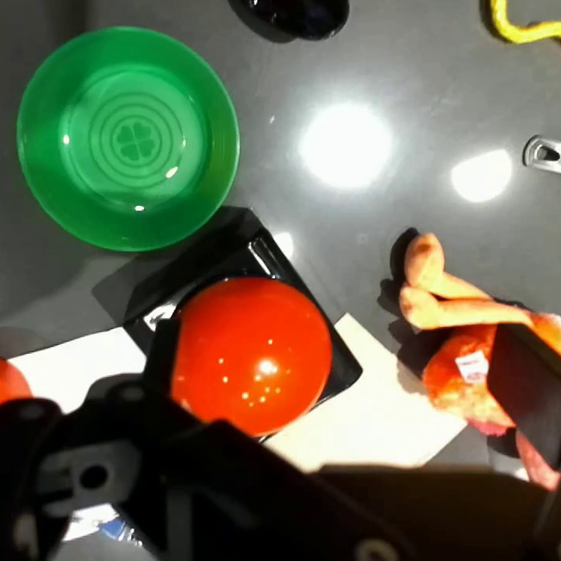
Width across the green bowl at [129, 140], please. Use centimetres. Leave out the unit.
12.0
